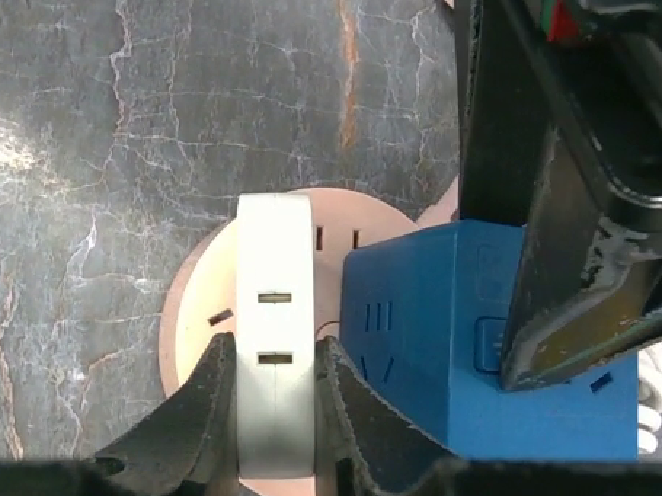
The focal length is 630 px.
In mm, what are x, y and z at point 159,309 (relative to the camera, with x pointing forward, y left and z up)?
(205, 57, -20)

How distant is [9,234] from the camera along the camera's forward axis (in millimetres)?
190

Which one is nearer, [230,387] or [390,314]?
[230,387]

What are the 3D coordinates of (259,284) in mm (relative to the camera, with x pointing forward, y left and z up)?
(130, 15, -8)

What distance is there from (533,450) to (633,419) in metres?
0.032

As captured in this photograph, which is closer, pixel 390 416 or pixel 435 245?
pixel 390 416

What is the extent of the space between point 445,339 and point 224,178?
0.107m

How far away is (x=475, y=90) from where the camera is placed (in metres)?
0.135

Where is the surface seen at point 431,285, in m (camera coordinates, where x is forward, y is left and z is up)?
(0.154, -0.024, -0.009)

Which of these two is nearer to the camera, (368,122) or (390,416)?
(390,416)

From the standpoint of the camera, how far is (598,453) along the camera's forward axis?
157 millimetres

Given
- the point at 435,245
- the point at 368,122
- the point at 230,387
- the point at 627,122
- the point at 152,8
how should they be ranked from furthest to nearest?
1. the point at 368,122
2. the point at 152,8
3. the point at 435,245
4. the point at 230,387
5. the point at 627,122

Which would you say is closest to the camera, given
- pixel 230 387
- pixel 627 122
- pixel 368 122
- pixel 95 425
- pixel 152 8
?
pixel 627 122

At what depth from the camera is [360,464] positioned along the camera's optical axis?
0.074m

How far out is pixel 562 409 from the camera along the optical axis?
0.154m

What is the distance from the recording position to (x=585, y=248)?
85mm

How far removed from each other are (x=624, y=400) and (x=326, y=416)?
3.97 inches

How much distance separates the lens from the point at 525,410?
0.150m

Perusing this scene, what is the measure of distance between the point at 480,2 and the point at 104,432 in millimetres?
162

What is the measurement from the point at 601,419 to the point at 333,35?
0.163 metres

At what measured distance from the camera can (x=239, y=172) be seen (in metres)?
0.221

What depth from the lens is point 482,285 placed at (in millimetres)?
149
